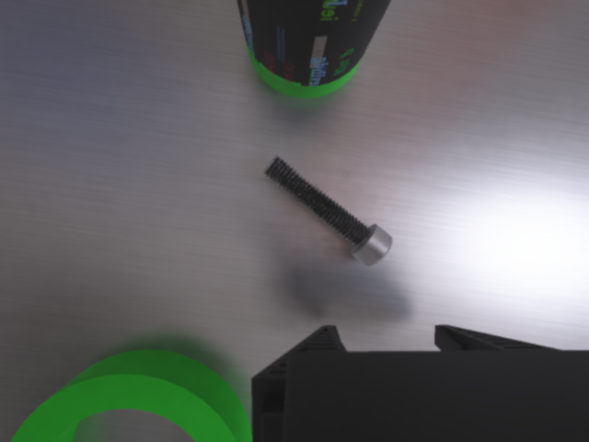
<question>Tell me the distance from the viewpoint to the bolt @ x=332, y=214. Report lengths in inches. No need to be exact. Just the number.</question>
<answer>6</answer>
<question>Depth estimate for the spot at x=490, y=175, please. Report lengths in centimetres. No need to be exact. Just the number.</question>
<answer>16</answer>
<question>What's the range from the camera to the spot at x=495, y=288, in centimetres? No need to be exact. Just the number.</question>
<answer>16</answer>
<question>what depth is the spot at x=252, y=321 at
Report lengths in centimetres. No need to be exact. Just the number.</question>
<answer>16</answer>
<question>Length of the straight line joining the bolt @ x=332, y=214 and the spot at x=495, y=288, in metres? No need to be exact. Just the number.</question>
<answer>0.10</answer>
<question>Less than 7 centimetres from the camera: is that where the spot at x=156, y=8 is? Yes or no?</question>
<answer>No.</answer>
